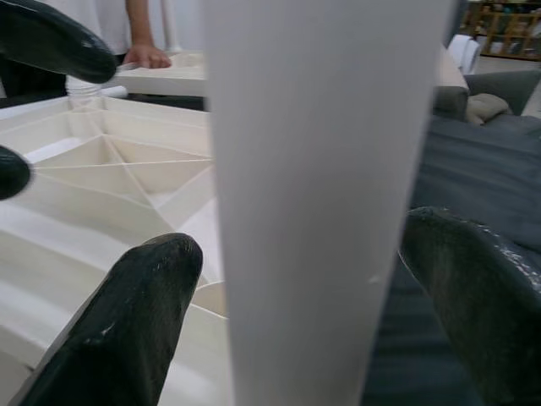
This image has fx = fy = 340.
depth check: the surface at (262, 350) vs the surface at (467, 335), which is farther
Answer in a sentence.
The surface at (262, 350) is deeper.
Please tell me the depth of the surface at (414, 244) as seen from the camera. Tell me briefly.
Looks like 0.092m.
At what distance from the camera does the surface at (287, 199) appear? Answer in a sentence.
The depth is 0.071m.
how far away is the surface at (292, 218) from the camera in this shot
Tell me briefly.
Looks like 0.072m.
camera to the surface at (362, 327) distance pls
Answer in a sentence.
I'd say 0.091m.
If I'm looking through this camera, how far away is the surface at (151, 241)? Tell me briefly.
Somewhere near 0.089m.
